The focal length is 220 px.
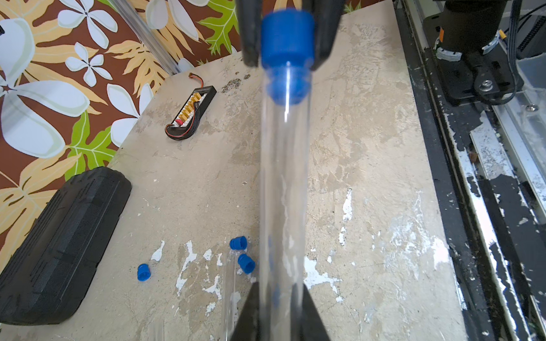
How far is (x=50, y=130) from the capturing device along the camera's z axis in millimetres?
505

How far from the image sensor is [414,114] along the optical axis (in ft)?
0.966

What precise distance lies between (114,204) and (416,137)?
0.521 metres

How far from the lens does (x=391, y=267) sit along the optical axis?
211 millimetres

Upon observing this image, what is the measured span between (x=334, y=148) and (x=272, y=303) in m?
0.273

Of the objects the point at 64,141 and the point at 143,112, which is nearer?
the point at 64,141

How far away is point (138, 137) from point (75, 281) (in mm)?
359

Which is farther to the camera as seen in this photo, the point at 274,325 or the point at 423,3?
the point at 423,3

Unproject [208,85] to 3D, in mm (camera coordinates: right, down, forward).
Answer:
(-175, -216, 597)

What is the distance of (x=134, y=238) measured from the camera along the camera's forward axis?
38.4 centimetres

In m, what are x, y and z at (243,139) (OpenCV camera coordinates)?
(-0.055, -0.054, 0.411)

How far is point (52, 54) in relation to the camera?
0.519 metres

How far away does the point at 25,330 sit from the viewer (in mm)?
369

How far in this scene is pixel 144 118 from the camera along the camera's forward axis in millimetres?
657

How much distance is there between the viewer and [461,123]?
0.260 metres

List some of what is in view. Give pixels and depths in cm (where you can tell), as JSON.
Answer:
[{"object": "stopper", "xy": [286, 40], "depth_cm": 5.8}, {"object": "tube", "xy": [284, 183]}]

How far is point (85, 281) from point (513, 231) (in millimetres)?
560

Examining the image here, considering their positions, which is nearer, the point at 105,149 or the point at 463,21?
the point at 463,21
